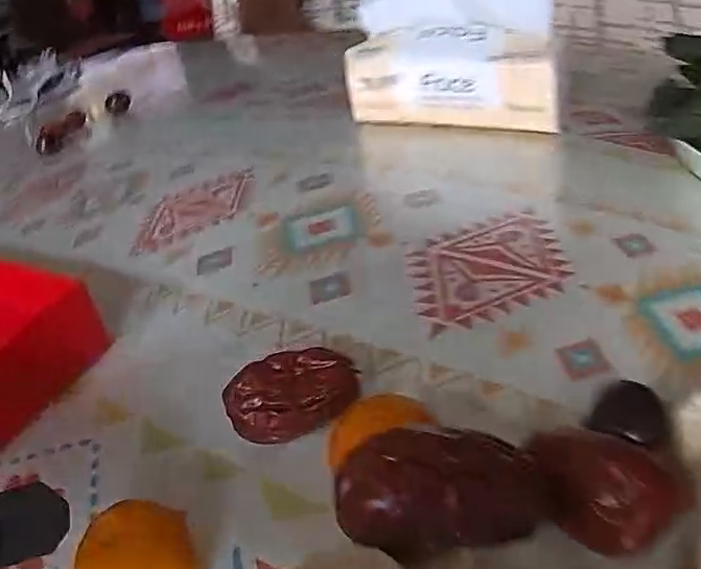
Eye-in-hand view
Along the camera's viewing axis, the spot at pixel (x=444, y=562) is 142 mm out.
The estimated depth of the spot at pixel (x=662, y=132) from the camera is 335 mm.
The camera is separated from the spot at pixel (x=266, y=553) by 174 mm.
